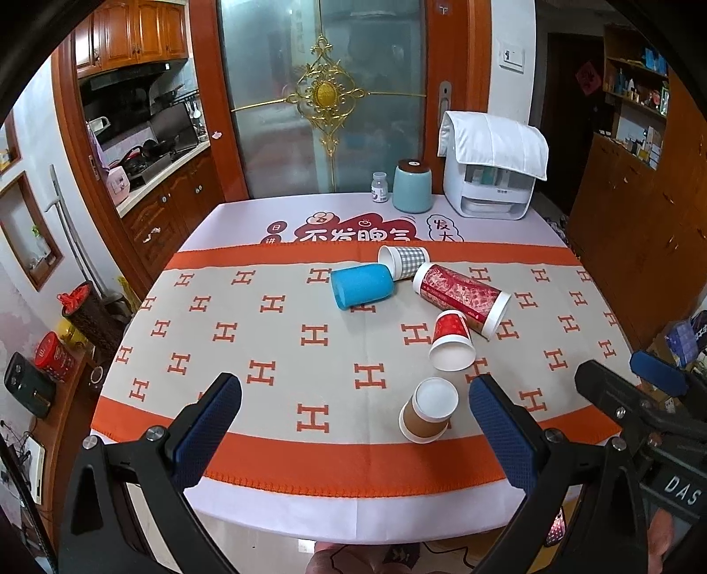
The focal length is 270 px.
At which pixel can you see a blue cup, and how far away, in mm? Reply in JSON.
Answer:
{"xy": [361, 292], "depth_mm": 483}

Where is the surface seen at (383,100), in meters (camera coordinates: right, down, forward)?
(0.096, -0.610, 0.669)

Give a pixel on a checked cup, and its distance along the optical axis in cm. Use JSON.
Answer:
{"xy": [404, 262], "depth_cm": 51.4}

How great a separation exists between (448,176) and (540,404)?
2.170ft

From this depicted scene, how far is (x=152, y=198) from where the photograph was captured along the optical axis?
4.210ft

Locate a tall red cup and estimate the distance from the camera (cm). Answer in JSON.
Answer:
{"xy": [462, 297], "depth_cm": 43.2}

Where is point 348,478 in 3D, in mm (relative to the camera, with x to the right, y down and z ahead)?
(-5, 239, 307)

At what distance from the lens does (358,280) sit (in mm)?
481

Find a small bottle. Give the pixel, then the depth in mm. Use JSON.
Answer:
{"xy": [380, 188], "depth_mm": 770}

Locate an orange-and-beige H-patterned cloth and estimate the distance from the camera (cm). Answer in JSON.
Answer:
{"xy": [274, 336], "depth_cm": 47.5}

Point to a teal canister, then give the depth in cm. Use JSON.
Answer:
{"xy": [412, 186], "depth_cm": 68.7}

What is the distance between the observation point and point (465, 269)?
57.7cm

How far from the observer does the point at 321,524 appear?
0.858 ft

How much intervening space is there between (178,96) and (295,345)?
8.379ft

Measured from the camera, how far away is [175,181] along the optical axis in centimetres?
149.5

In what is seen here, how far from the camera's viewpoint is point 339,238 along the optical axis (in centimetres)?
67.5

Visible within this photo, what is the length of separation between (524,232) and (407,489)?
751 millimetres

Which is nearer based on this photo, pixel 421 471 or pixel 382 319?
pixel 421 471

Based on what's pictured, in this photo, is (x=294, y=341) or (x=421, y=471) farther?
(x=294, y=341)

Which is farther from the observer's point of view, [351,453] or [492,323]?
[492,323]

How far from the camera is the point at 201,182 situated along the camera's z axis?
1834 millimetres

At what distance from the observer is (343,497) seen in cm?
28.9

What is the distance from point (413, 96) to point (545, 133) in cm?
302.5
